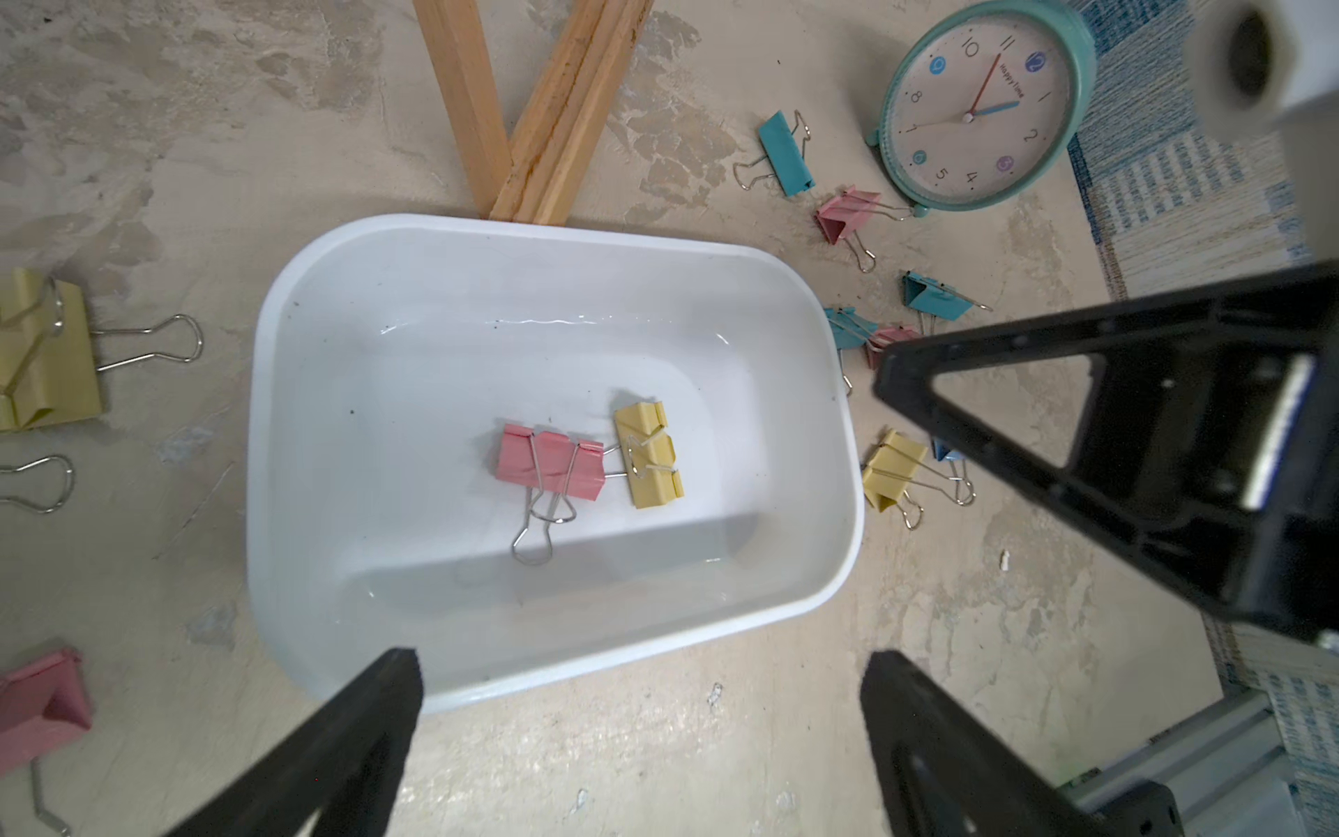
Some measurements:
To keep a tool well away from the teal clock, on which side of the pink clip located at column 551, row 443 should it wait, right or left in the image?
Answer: left
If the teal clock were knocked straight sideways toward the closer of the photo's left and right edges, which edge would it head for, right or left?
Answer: right
